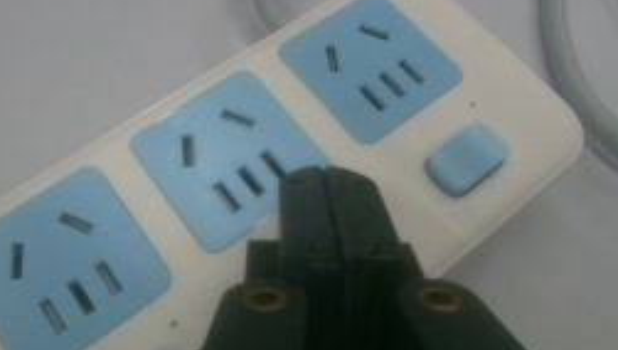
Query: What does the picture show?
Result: A dark gripper with its jaws together is over a white power strip with blue socket panels and a blue switch on a pale surface.
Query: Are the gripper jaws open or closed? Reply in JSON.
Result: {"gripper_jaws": "closed"}
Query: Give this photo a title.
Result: Gripper over a power strip
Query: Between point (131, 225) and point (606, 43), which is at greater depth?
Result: point (606, 43)
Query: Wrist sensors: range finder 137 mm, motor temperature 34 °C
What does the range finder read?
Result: 137 mm
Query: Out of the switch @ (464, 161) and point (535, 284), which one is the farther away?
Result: point (535, 284)
